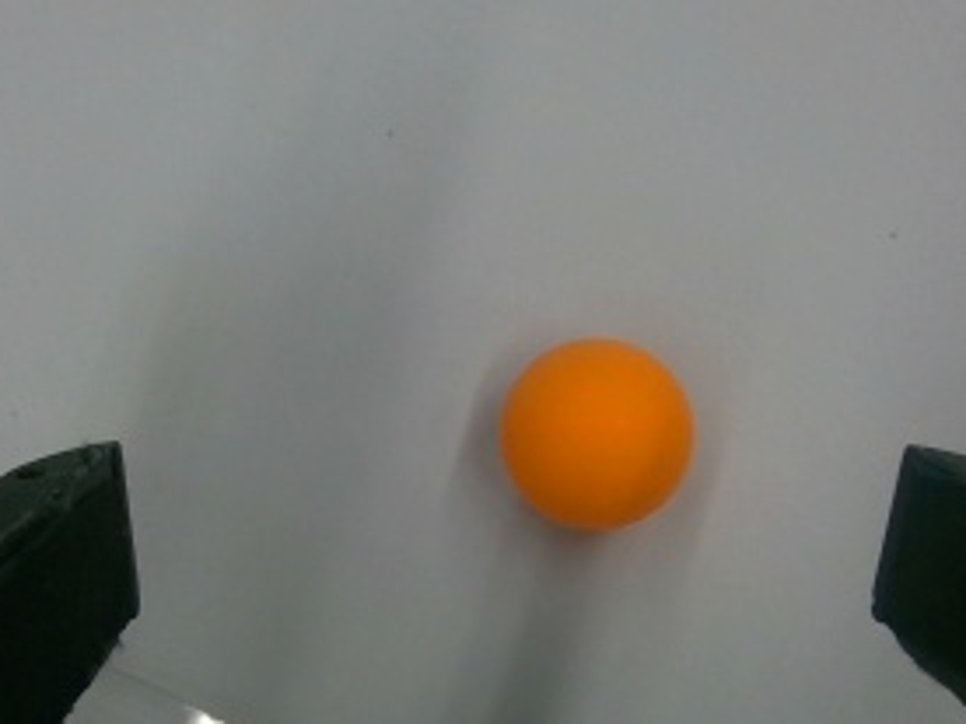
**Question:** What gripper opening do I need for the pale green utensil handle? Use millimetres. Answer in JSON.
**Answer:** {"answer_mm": null}

**Question:** Is the ball more than 29 millimeters in width? Answer in JSON.
**Answer:** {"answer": true}

